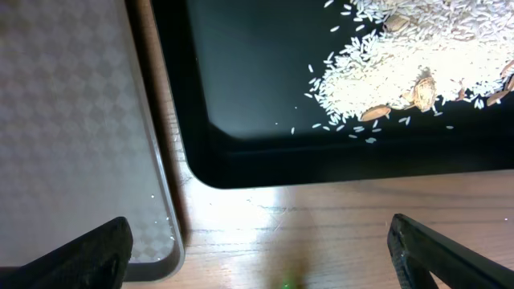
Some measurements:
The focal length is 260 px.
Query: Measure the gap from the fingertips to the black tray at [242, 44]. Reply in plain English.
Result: The separation between the fingertips and the black tray at [242, 44] measures 14.2 centimetres.
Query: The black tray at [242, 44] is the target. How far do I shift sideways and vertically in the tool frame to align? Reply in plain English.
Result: To line the gripper up with the black tray at [242, 44] in its own frame, it should move 1.0 centimetres to the left and 5.8 centimetres up.
